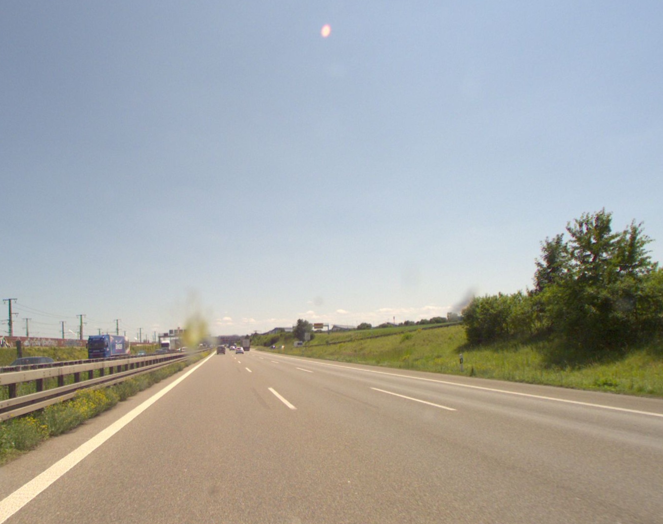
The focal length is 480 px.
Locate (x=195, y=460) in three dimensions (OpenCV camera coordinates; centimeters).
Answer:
(-179, 258, 586)

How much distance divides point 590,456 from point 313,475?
12.9 ft

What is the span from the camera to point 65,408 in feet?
26.4

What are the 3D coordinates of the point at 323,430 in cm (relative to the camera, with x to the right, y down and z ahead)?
(-17, 295, 839)

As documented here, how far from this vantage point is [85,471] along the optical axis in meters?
5.06

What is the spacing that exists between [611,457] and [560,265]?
3478 centimetres

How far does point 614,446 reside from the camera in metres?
7.85

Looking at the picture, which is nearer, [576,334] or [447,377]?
[447,377]

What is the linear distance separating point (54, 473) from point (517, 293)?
3979cm

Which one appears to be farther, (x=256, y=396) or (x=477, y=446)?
(x=256, y=396)

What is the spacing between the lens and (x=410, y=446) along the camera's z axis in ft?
24.1

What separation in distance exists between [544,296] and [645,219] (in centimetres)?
729

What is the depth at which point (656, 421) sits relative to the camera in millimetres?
10753

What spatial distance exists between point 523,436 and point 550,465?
2078mm

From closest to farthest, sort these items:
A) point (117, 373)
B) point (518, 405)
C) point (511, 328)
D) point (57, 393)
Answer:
1. point (57, 393)
2. point (518, 405)
3. point (117, 373)
4. point (511, 328)

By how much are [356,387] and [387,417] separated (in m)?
7.52

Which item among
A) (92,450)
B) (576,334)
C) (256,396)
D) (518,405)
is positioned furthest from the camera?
(576,334)

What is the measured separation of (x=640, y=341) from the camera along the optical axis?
28.9 m

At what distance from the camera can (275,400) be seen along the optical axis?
13.5 metres

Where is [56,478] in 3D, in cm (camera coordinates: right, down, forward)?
(-317, 244, 472)

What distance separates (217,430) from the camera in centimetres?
811

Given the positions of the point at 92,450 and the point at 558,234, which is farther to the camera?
the point at 558,234

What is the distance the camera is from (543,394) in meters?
16.0
